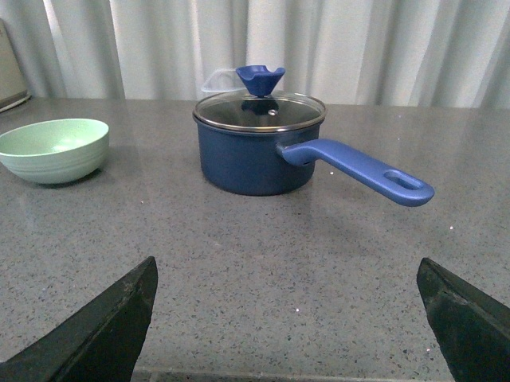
fingertip distance (the lidded pot at pixel [260, 151])	26.9 centimeters.
